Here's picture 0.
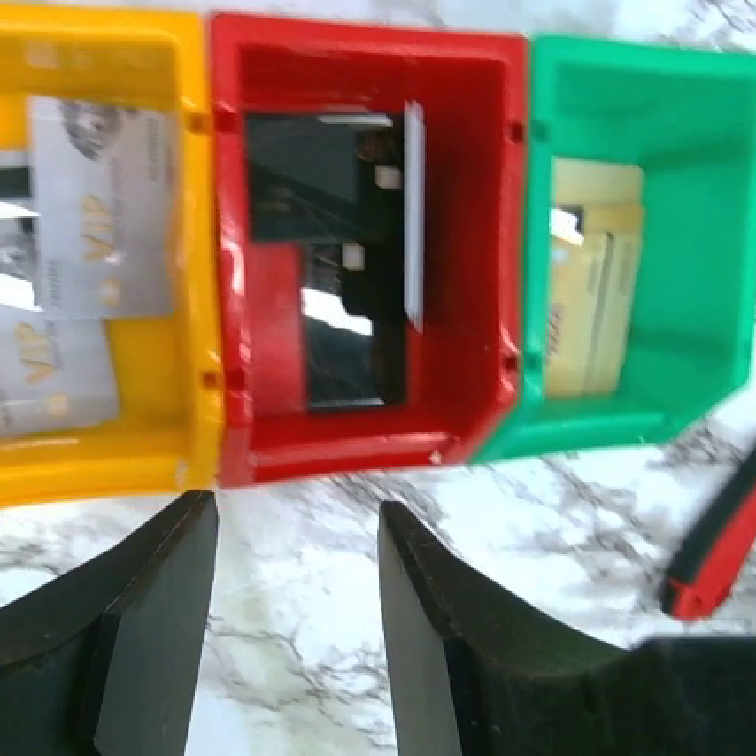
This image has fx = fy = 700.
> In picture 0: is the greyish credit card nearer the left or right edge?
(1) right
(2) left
2
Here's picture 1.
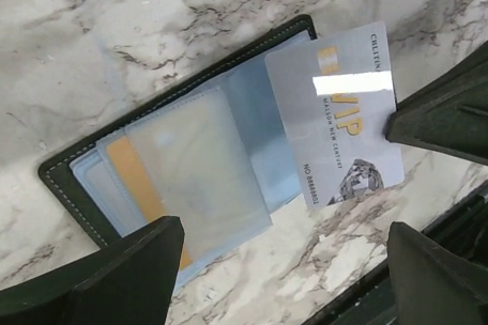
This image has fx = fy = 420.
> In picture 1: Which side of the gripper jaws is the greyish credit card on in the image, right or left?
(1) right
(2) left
1
